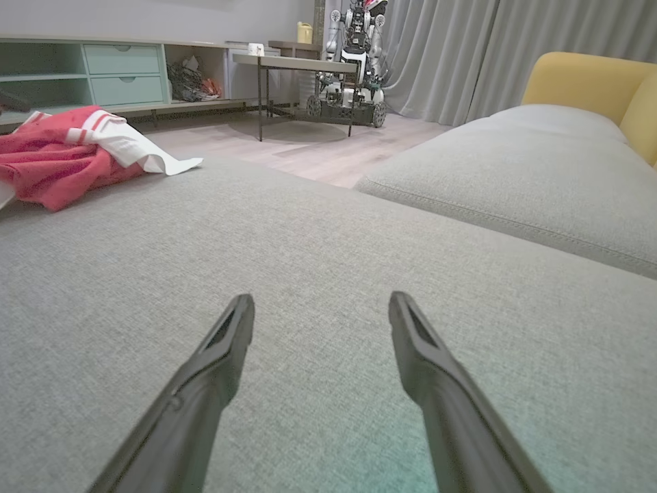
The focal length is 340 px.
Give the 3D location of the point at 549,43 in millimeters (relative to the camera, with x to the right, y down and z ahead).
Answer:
(1840, -1686, 2939)

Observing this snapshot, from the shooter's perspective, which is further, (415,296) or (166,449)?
(415,296)

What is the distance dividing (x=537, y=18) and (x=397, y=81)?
4.269ft

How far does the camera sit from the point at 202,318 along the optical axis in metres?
0.170

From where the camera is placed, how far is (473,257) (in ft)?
0.842

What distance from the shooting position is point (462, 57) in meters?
3.325

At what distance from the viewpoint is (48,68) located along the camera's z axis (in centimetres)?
171.3

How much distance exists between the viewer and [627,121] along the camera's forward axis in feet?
6.033

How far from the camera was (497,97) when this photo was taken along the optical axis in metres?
3.278

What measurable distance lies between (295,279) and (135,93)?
2264 millimetres

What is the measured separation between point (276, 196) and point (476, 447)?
30.3cm

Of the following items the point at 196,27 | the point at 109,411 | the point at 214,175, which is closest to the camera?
the point at 109,411

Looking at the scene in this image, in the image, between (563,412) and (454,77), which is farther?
(454,77)

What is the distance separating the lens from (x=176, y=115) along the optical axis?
104.22 inches

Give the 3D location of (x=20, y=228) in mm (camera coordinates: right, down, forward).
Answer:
(-231, -14, 242)

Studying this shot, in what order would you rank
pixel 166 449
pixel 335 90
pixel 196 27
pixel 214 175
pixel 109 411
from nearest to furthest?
pixel 166 449 < pixel 109 411 < pixel 214 175 < pixel 196 27 < pixel 335 90

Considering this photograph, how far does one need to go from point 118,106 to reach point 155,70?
31.3 cm

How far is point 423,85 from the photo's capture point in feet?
11.809

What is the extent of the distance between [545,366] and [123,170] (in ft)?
1.236

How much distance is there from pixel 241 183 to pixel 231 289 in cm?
19.7

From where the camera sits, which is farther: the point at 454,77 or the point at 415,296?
the point at 454,77

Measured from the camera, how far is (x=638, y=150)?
1.346 meters

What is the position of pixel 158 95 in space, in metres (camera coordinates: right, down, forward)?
(-1.035, -0.917, 2.078)
